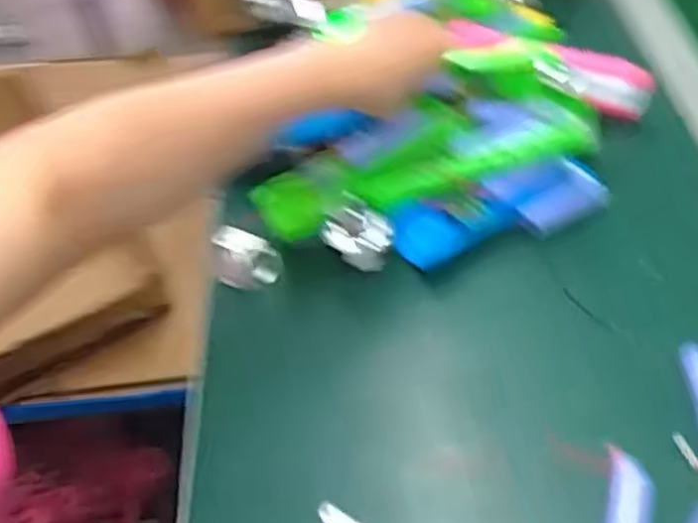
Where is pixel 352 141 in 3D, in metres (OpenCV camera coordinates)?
(0.003, -0.089, 0.588)

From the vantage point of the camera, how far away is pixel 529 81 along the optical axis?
60.3 cm

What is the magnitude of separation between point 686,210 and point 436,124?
19.0 centimetres

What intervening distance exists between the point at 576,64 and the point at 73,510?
0.768 metres

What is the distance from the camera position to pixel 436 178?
1.893ft

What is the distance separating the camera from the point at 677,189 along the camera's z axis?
574mm

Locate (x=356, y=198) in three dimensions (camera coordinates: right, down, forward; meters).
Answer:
(0.006, -0.046, 0.578)

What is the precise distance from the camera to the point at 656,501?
0.429 meters

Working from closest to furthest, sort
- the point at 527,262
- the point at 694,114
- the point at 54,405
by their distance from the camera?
the point at 527,262, the point at 54,405, the point at 694,114

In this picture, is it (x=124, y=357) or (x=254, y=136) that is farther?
(x=124, y=357)

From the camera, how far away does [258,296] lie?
576 mm

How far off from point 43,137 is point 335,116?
24.1 centimetres

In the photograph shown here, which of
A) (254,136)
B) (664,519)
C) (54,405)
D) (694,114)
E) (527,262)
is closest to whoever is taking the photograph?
(664,519)

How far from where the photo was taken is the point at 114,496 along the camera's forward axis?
97.2 centimetres

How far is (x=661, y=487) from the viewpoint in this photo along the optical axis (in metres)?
0.435

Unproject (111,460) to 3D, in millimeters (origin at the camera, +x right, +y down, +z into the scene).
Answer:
(-289, 242, 977)

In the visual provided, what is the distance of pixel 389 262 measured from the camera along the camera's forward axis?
57.2 centimetres

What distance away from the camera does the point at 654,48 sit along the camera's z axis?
920 mm

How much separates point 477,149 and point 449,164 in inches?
0.93

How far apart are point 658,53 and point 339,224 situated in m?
0.558

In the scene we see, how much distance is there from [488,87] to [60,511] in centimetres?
73.0

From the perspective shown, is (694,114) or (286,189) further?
(694,114)

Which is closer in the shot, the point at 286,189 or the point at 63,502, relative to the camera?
the point at 286,189
